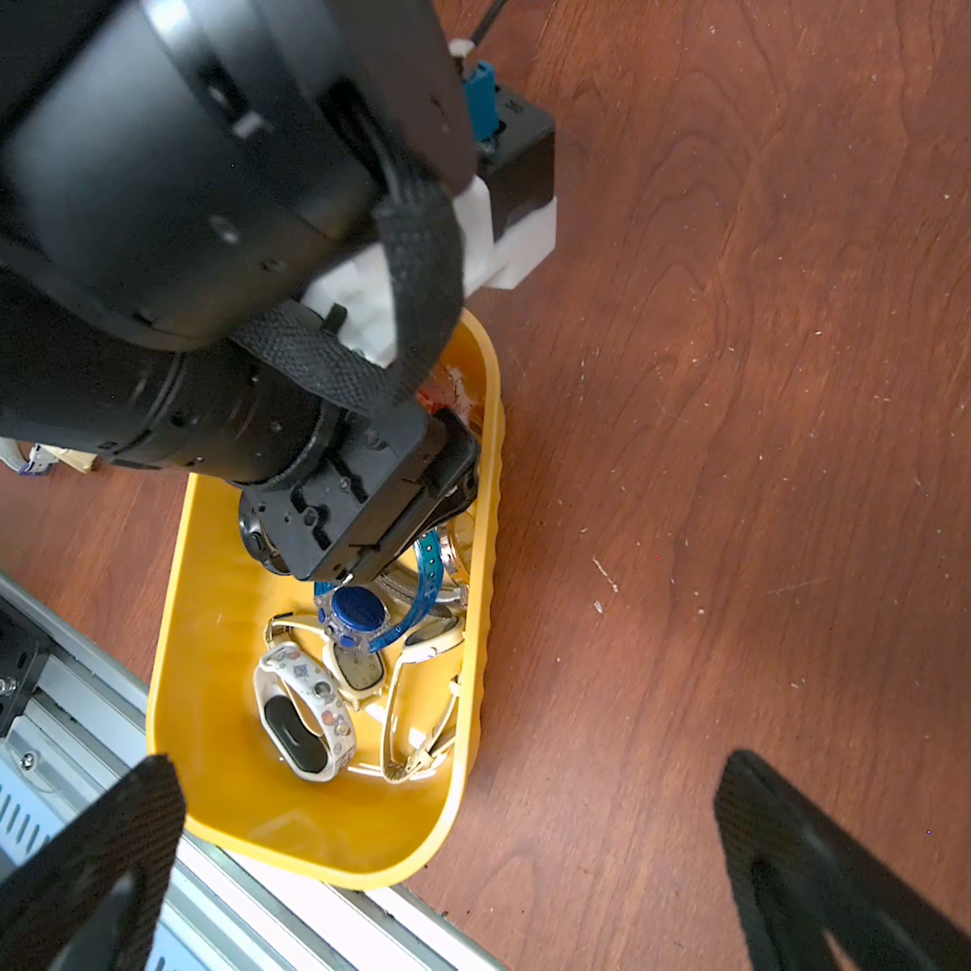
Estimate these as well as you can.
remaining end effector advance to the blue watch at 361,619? 5.9 in
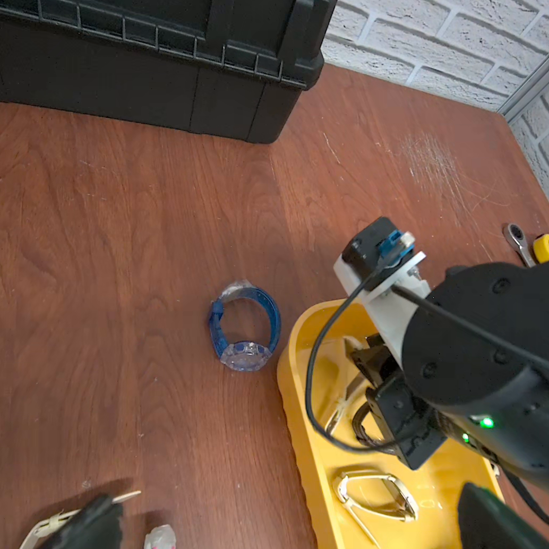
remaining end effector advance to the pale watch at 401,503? 5.8 in
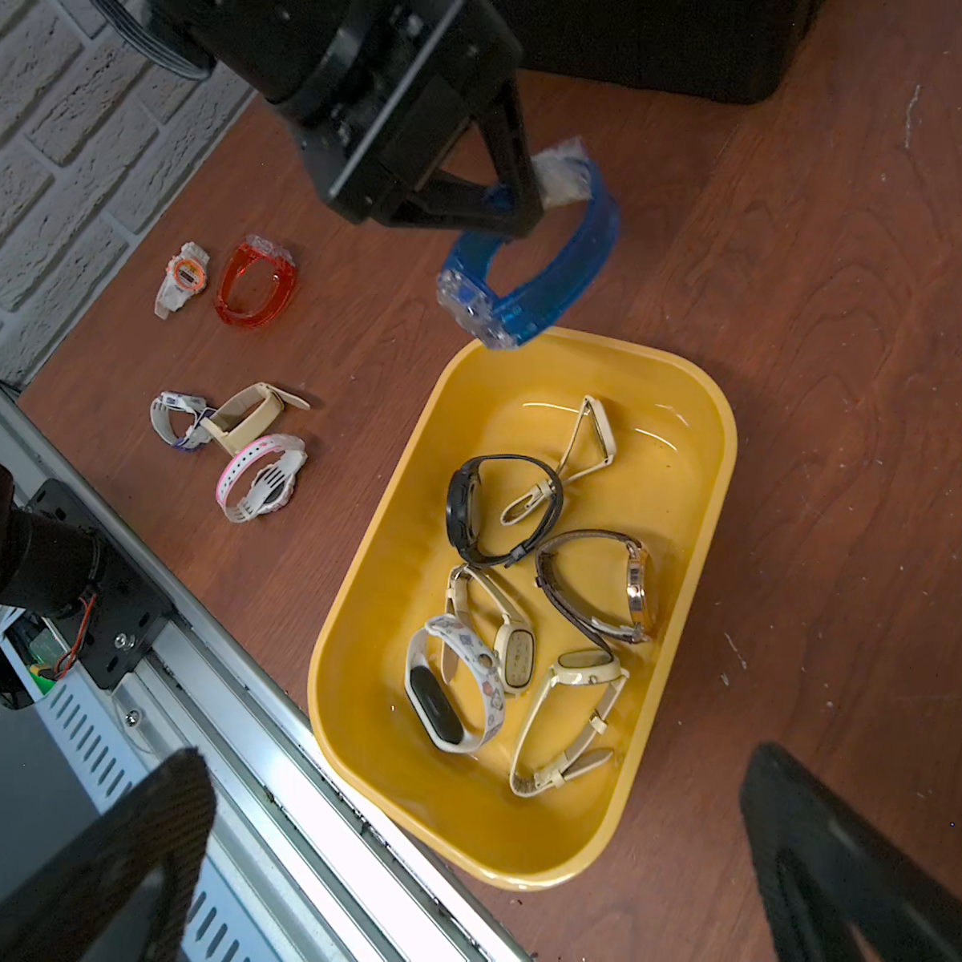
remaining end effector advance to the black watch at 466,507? 8.1 in
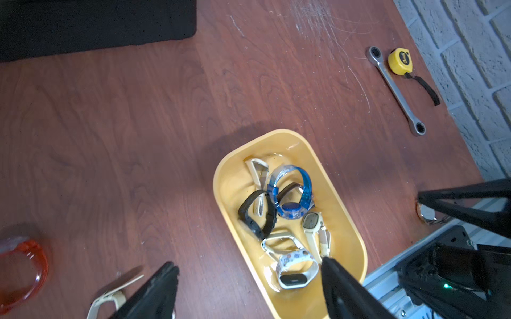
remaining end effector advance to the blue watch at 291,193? 7.6 in
